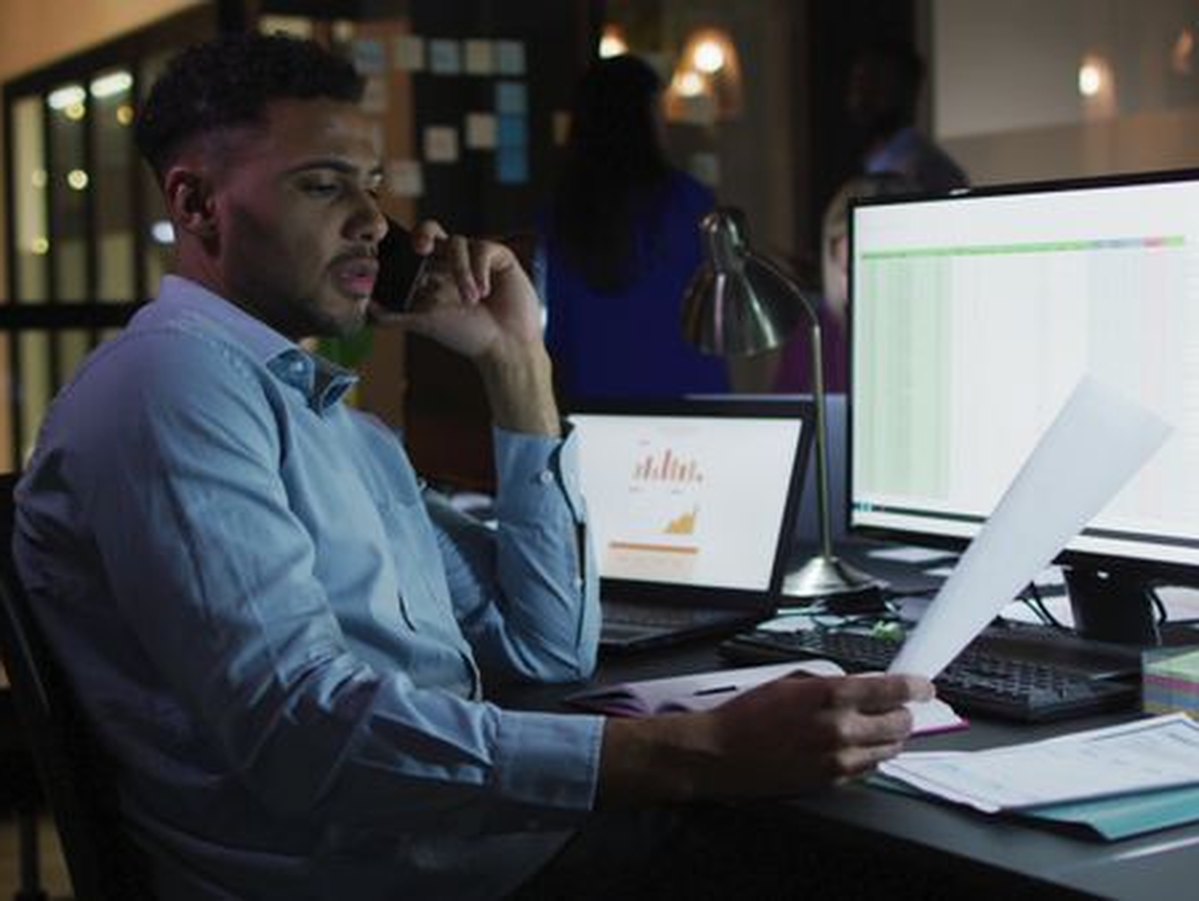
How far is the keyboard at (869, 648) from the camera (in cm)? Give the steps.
Endpoints: (755, 632), (1121, 711)
Actual span ~ 31.5 cm
Span in the image = sqrt((1121 - 755)**2 + (711 - 632)**2) = 374 px
Focal length ~ 1910 px
Depth = focal length * actual span / span in the image = 1910 * 31.5 / 374 = 160.9 cm
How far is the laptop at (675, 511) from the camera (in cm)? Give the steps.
Endpoints: (694, 399), (693, 643)
Actual span ~ 27.1 cm
Span in the image = sqrt((694 - 693)**2 + (643 - 399)**2) = 244 px
Depth = focal length * actual span / span in the image = 1910 * 27.1 / 244 = 212.1 cm
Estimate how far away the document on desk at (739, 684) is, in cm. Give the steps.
Endpoints: (571, 699), (966, 722)
Actual span ~ 33.1 cm
Span in the image = sqrt((966 - 571)**2 + (722 - 699)**2) = 396 px
Depth = focal length * actual span / span in the image = 1910 * 33.1 / 396 = 159.6 cm
